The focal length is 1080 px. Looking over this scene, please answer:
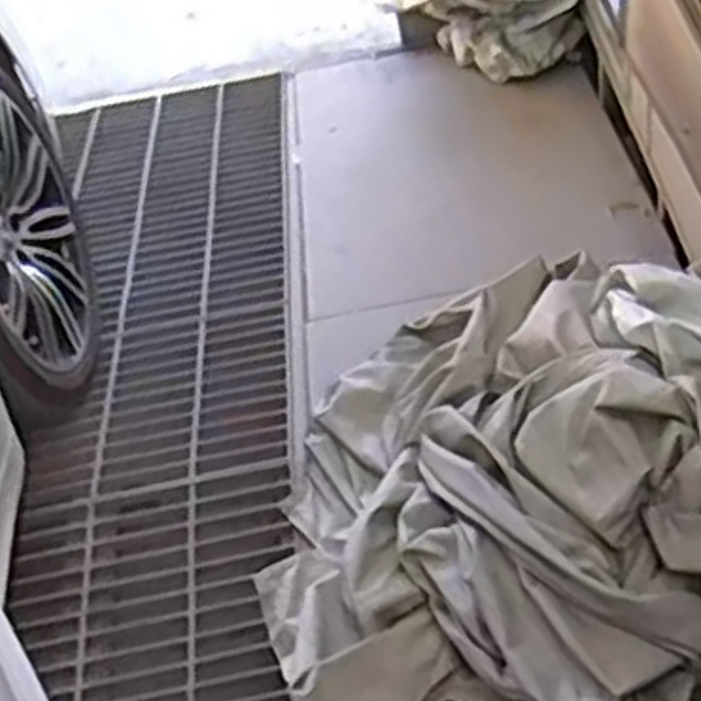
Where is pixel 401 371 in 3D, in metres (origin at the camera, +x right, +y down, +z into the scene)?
(0.097, 0.040, 1.990)

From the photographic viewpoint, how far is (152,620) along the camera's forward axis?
1860 millimetres

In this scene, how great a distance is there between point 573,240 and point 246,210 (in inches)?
30.95

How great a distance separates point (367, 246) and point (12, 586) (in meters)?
1.046

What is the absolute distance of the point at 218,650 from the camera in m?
1.751

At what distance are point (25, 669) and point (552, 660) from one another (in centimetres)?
65.6

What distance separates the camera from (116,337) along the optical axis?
2317mm

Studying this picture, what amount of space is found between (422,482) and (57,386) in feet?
2.337

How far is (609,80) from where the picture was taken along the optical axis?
2.583 meters

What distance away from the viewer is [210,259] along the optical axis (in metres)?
2.467

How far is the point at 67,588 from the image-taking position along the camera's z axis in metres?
1.857

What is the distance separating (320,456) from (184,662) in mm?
402

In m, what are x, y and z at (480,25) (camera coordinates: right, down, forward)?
(0.343, -0.831, 2.830)

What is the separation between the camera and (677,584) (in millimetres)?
1417

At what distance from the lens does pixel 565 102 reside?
2.698 metres

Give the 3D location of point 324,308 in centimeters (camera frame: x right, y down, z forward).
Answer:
(-4.6, -8.2, 227.1)

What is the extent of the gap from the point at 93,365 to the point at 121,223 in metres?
0.488

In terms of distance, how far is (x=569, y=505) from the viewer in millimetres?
1475
